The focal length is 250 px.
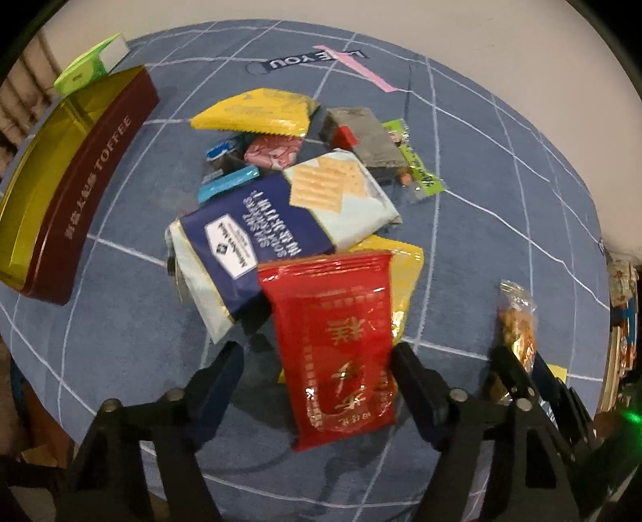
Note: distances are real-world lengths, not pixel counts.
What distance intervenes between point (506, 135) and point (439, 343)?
31.0cm

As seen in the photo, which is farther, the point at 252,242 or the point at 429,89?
the point at 429,89

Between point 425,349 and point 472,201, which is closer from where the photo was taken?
point 425,349

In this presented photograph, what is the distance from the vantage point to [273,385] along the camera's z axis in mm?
130

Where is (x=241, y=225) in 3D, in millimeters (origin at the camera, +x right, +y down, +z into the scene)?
(-35, -24, 108)

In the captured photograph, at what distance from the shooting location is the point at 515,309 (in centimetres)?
14.7

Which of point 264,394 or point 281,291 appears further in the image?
point 264,394

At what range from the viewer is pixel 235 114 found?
120 millimetres

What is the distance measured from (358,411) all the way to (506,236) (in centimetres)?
19.9

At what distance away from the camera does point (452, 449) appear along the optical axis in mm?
48

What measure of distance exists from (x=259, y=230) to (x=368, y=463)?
156 millimetres

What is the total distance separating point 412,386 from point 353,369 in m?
0.032

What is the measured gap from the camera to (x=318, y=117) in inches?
7.09

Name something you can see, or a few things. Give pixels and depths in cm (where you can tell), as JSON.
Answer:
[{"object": "small green packet", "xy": [417, 161], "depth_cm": 15.9}, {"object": "grey packet", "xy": [369, 137], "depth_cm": 14.6}, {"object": "red packet", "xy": [341, 341], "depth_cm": 10.6}, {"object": "navy-and-white cracker packet", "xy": [281, 225], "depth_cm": 11.3}, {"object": "yellow packet", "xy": [253, 111], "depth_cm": 12.3}, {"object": "green-and-white box", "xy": [92, 64]}]

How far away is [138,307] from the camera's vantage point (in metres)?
0.130

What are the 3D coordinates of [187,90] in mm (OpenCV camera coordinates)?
(-138, -199, 178)

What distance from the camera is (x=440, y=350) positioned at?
0.481 ft

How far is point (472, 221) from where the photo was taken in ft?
0.572
